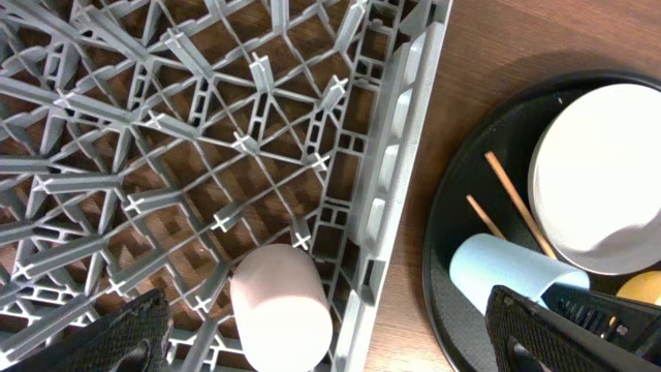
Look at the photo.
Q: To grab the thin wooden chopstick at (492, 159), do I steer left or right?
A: Right.
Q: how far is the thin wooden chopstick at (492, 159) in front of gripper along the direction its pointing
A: 23.1 centimetres.
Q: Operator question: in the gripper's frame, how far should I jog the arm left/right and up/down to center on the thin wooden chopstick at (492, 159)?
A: 15.5 centimetres right, then 4.6 centimetres down.
